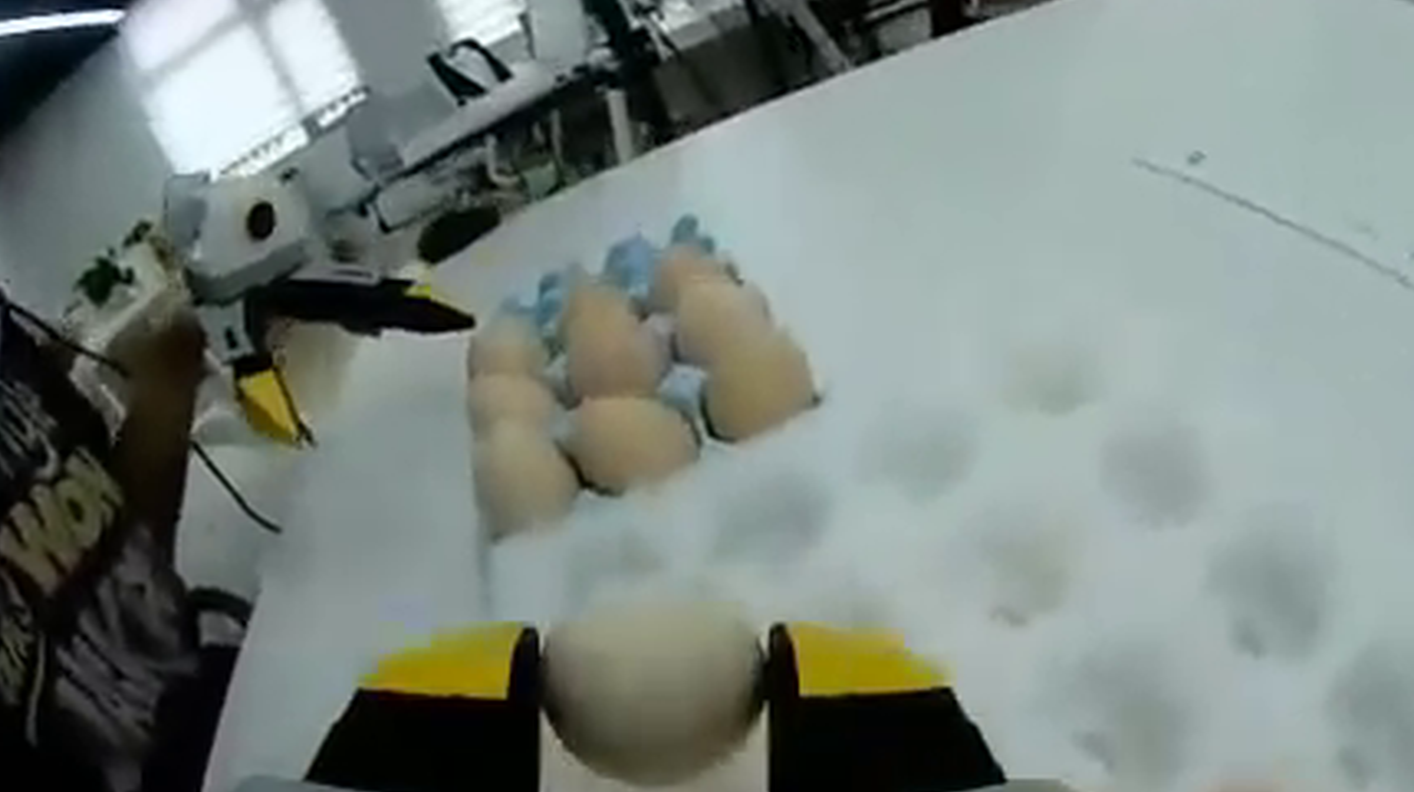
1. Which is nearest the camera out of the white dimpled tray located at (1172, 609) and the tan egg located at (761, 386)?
Should be the white dimpled tray.
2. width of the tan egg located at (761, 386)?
Looks like 4.2 centimeters.
